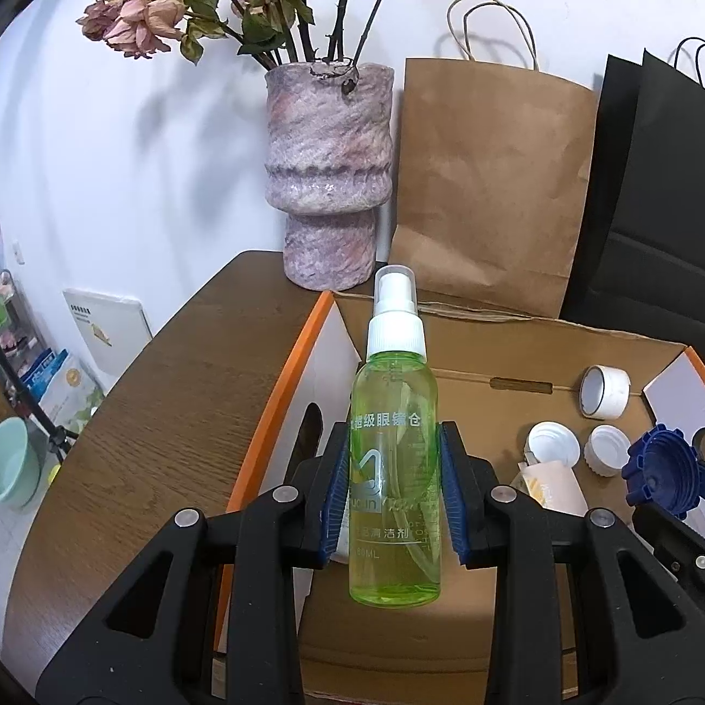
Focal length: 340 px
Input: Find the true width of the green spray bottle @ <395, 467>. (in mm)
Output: approx. 29 mm
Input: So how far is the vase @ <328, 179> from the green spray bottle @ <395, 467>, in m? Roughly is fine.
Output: approx. 0.26 m
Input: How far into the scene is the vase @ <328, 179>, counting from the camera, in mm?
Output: approx. 266 mm
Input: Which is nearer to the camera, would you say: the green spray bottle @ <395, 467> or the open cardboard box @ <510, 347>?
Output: the green spray bottle
